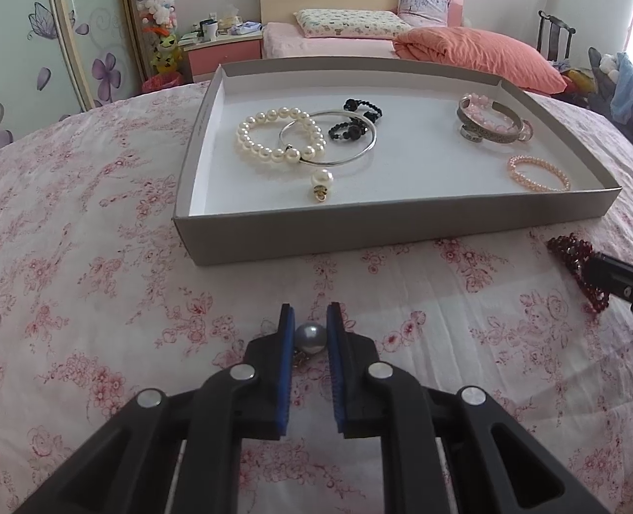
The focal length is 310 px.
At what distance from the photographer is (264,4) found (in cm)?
140.9

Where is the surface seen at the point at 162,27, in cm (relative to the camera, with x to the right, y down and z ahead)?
(-94.1, -138.8, 127.9)

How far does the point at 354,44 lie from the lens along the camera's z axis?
1264mm

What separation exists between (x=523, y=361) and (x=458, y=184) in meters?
0.12

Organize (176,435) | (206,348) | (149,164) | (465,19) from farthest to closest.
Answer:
(465,19), (149,164), (206,348), (176,435)

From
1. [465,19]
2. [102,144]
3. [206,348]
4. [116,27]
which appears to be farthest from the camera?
[465,19]

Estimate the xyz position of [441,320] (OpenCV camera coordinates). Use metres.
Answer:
(0.058, 0.030, 0.132)

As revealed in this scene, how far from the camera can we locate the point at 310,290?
0.14 meters

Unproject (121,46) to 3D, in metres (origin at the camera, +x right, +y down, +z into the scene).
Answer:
(-1.193, -1.264, 1.230)

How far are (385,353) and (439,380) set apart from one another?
0.090 ft

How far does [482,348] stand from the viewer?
122 mm

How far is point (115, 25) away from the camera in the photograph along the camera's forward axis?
1.09 m

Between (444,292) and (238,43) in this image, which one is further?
(238,43)

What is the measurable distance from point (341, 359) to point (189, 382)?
0.232ft

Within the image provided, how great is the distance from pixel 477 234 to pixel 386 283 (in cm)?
6.9

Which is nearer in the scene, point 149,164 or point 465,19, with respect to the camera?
point 149,164

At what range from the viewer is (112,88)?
47.84 inches

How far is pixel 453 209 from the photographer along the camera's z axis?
5.34 inches

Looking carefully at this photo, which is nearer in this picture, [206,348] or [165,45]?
[206,348]

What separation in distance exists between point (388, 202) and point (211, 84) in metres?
0.19

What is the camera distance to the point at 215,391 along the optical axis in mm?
66

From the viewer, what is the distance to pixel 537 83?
877 millimetres

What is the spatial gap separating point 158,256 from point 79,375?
0.08 meters
